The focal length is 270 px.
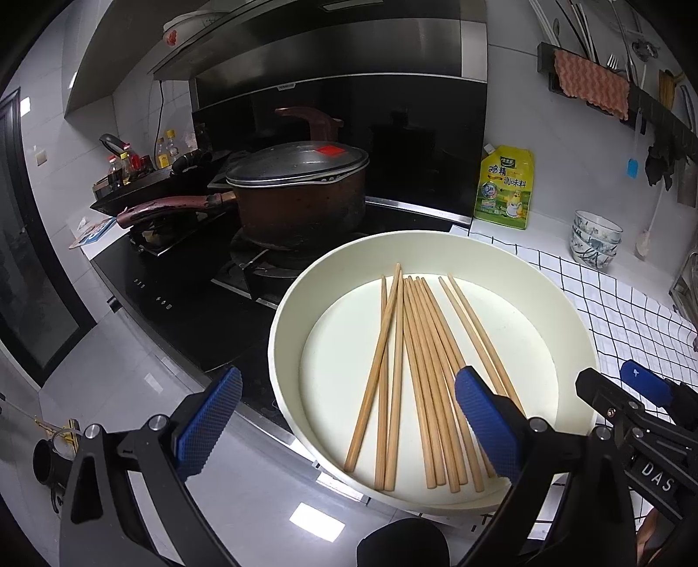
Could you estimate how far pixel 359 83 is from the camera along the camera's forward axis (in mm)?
421

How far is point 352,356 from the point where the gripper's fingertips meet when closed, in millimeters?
115

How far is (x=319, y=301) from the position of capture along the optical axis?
0.900 ft

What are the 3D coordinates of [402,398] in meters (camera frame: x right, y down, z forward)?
(0.045, 0.088, 0.208)

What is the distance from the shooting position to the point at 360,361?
0.24 m

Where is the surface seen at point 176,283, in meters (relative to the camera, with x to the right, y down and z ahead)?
(-0.293, -0.015, 0.387)

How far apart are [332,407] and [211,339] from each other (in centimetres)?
18.3

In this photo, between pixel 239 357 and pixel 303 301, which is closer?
pixel 303 301

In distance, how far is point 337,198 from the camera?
0.29 metres

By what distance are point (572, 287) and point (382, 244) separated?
34.0 cm

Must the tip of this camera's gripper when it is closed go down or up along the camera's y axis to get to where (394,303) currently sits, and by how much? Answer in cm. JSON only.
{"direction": "up", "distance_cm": 2.3}

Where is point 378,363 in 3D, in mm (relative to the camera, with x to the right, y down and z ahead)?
(25, 62, 227)

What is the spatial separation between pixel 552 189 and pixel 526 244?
16.0 centimetres

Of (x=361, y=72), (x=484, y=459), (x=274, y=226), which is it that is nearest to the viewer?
(x=484, y=459)

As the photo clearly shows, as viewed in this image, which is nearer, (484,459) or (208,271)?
(484,459)

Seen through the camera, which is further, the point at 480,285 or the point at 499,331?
the point at 480,285

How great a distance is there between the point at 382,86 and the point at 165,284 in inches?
21.62

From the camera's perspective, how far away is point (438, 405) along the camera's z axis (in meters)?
0.20

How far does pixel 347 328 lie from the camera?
26.9 cm

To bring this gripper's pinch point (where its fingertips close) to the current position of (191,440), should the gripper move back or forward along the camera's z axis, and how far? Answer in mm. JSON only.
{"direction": "back", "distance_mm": 68}

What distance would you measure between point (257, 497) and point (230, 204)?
953 millimetres

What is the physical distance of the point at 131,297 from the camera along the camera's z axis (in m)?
0.36

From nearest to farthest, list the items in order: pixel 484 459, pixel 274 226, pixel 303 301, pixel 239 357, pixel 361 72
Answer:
1. pixel 484 459
2. pixel 303 301
3. pixel 239 357
4. pixel 274 226
5. pixel 361 72

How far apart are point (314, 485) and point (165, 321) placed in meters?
0.79

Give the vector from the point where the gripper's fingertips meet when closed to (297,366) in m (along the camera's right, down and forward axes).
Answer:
(-0.046, 0.032, 0.101)

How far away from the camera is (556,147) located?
368mm

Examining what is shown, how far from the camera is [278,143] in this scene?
0.59 meters
